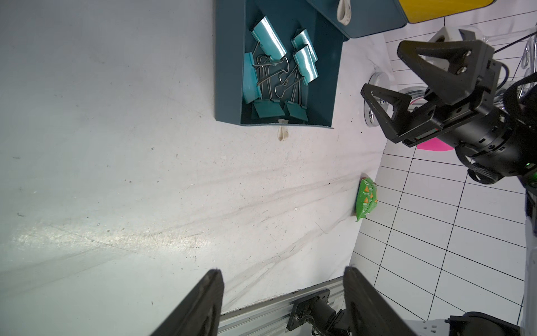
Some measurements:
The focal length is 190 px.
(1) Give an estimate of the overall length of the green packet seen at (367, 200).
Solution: approximately 136 mm
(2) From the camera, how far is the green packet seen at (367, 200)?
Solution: approximately 632 mm
